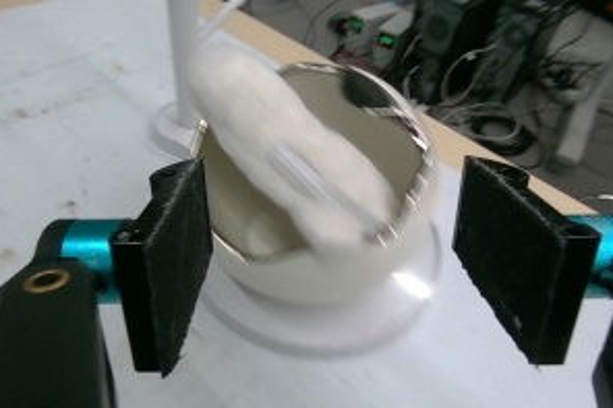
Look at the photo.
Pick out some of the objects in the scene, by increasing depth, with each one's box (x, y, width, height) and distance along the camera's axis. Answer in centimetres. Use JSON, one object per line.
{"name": "white fluffy roller", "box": [191, 43, 207, 212], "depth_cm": 17.8}
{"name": "beige bowl", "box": [193, 64, 244, 240], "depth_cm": 29.1}

